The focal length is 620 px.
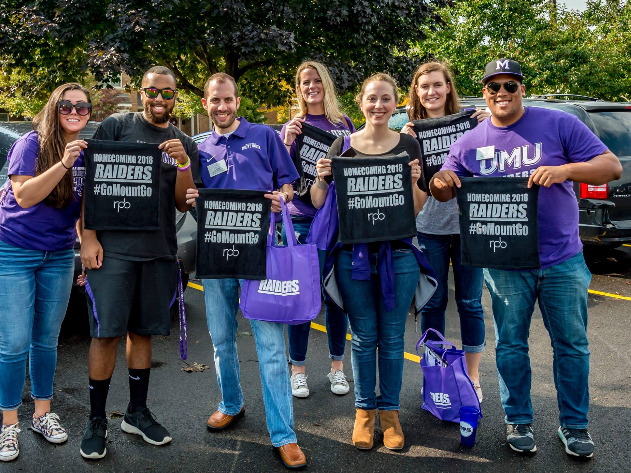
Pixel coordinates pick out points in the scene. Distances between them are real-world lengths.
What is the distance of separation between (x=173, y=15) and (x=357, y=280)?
9.56 metres

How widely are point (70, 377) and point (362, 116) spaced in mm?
18069

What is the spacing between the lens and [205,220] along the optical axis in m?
3.50

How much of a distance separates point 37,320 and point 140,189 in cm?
104

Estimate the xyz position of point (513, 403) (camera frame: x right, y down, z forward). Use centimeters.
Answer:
(115, 98, 367)

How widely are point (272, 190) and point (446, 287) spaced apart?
1.35 meters

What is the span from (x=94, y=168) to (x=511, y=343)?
101 inches

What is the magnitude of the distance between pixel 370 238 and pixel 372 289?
1.05ft

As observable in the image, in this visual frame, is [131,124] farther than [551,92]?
No

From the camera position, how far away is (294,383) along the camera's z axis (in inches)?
174

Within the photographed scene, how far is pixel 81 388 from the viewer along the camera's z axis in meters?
4.43

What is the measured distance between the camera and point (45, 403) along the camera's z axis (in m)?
3.71

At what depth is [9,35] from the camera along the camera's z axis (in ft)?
38.0

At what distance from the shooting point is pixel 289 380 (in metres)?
3.58

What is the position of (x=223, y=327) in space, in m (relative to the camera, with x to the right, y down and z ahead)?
(-0.55, 0.54, 3.70)

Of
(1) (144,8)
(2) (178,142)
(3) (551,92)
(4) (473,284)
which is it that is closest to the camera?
(2) (178,142)

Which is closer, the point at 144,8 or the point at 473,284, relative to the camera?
the point at 473,284

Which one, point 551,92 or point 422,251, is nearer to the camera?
point 422,251

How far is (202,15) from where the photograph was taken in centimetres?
1153

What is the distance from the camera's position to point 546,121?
3.46 m

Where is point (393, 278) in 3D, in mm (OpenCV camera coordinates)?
(441, 240, 3553)

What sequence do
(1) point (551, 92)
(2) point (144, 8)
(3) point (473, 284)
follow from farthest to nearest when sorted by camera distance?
1. (1) point (551, 92)
2. (2) point (144, 8)
3. (3) point (473, 284)

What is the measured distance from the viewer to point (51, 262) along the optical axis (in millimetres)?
3605
